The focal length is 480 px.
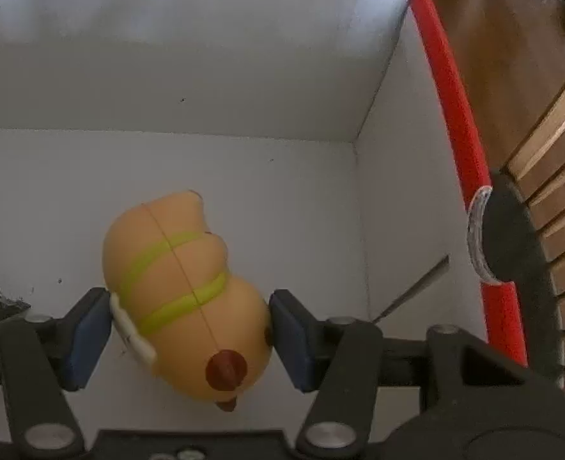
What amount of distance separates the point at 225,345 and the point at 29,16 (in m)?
0.15

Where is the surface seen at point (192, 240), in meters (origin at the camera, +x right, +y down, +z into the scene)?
(-0.027, 0.003, 0.140)

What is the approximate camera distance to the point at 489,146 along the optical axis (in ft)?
4.38

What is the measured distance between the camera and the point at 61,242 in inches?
8.10

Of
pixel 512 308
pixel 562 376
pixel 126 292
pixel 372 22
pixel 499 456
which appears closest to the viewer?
pixel 499 456

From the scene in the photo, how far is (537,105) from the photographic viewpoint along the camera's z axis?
4.799 feet

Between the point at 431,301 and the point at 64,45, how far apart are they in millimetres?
180

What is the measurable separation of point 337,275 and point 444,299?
84 mm

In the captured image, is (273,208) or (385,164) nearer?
(385,164)

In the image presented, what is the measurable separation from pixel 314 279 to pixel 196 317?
0.10m

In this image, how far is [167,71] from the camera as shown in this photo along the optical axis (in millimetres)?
202

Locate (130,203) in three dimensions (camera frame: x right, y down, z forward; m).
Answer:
(-0.073, -0.012, 0.220)

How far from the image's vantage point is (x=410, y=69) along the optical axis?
0.572ft

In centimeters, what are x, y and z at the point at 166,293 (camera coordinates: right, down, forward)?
(-3.2, 1.8, 13.1)

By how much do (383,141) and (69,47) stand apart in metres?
0.15

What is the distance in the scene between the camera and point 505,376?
7.7cm

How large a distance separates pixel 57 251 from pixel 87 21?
0.348 feet

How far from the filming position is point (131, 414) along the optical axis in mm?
180

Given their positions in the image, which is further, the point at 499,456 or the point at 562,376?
the point at 562,376

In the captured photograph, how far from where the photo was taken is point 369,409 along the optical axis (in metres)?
0.07

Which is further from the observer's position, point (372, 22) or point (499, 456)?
point (372, 22)

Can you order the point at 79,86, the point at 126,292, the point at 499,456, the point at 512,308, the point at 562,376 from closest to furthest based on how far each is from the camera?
the point at 499,456, the point at 512,308, the point at 126,292, the point at 79,86, the point at 562,376

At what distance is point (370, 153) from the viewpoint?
22.6 cm
